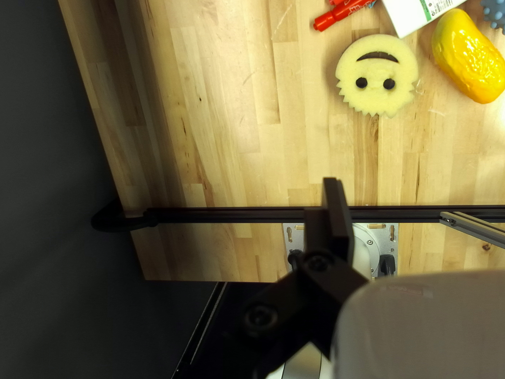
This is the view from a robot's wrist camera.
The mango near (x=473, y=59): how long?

Measured along its longest side, the mango near (x=473, y=59) is about 4.5 inches.

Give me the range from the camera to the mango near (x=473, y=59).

Looking through the camera, the mango near (x=473, y=59) is about 17.2 inches away.

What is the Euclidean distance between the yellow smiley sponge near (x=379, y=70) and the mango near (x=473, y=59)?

Measured point to point, the yellow smiley sponge near (x=379, y=70) and the mango near (x=473, y=59) are 4.2 inches apart.

